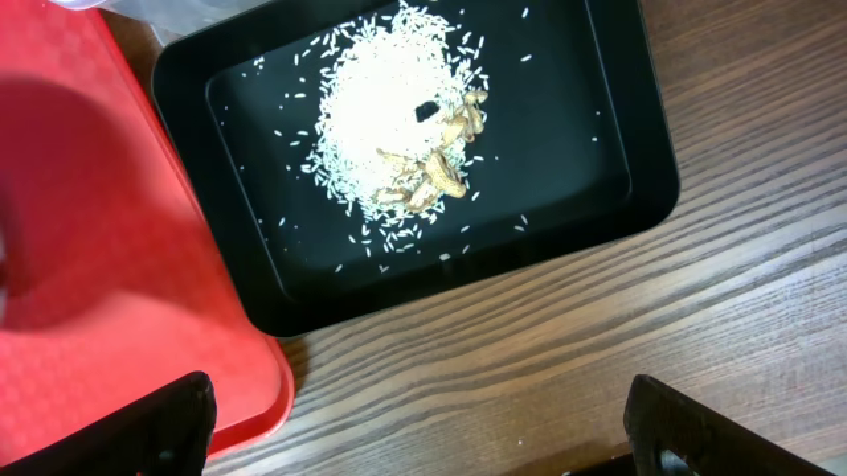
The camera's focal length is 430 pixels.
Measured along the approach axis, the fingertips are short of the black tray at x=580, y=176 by 20 cm.
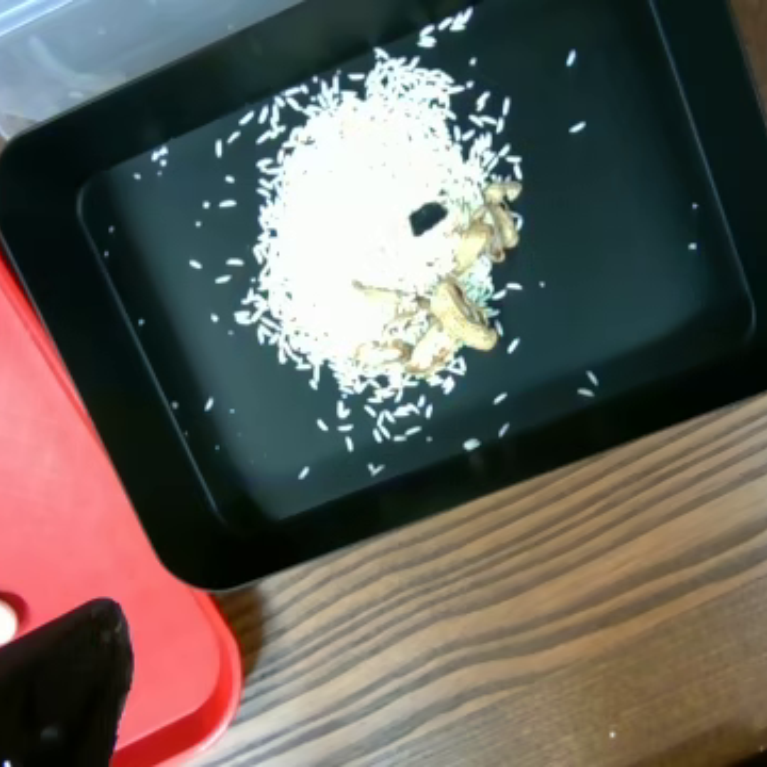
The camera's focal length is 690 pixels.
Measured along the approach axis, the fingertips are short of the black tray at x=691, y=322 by 20 cm.
